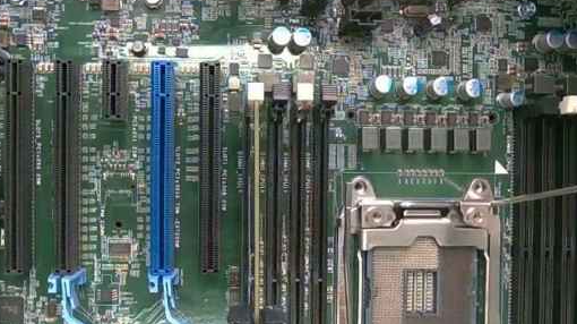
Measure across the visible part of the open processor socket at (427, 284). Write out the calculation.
True span ≈ 6.7 cm
Edges: (358, 284), (498, 284)
Span in the image = 498 - 358 = 140 px
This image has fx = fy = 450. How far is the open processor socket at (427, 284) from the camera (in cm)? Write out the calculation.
Distance from the camera = focal length * true span / span in the image = 450 * 6.7 / 140 = 21.5 cm
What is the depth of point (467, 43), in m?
0.205
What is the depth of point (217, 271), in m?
0.196
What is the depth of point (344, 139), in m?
0.202
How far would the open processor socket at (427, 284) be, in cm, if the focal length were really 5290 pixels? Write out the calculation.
Distance from the camera = focal length * true span / span in the image = 5290 * 6.7 / 140 = 253.2 cm
